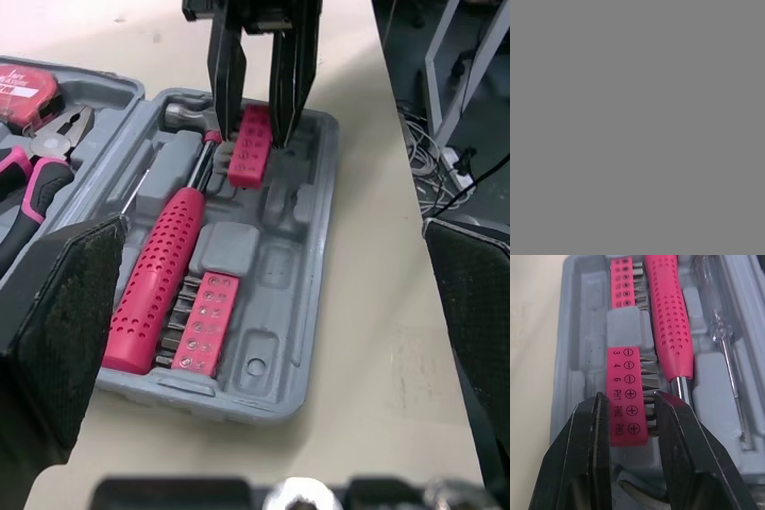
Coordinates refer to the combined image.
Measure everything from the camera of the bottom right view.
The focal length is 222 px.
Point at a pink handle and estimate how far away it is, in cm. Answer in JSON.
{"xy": [670, 314], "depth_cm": 13.3}
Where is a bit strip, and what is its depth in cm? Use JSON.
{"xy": [624, 372], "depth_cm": 12.3}
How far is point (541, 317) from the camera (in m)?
0.18
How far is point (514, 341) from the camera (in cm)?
17.3
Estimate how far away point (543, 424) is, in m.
0.14
